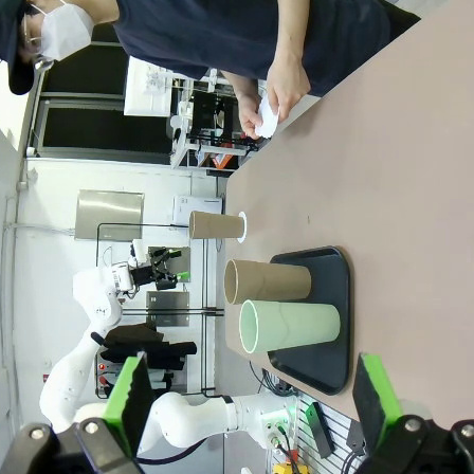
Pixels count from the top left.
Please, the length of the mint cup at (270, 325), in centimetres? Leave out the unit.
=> 17.1
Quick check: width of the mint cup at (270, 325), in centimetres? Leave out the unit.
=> 7.3
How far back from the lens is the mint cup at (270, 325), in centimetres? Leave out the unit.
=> 58.1
